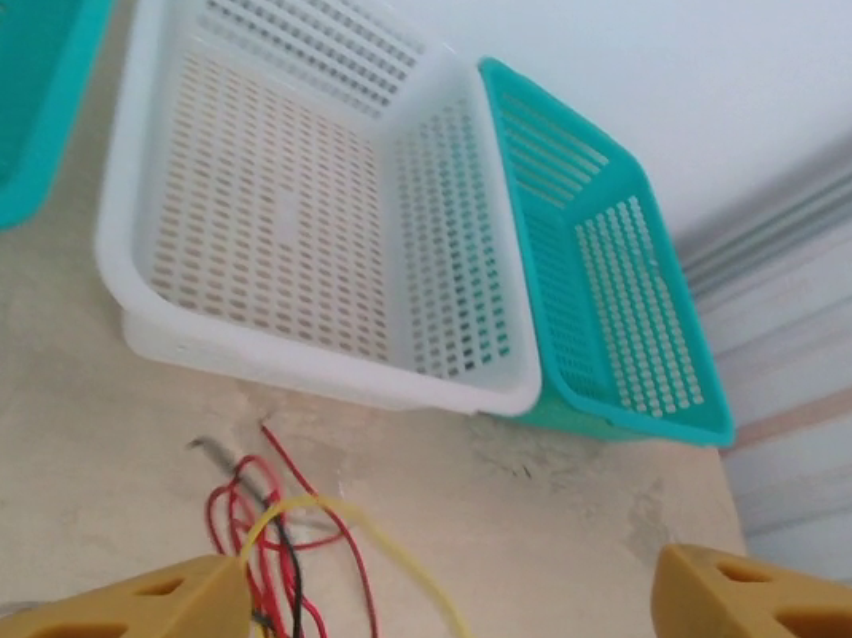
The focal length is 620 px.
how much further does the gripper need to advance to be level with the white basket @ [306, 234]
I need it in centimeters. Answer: 38.0 cm
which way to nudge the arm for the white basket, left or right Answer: left
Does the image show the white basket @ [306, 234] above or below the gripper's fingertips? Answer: above
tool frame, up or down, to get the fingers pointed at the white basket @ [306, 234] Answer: down
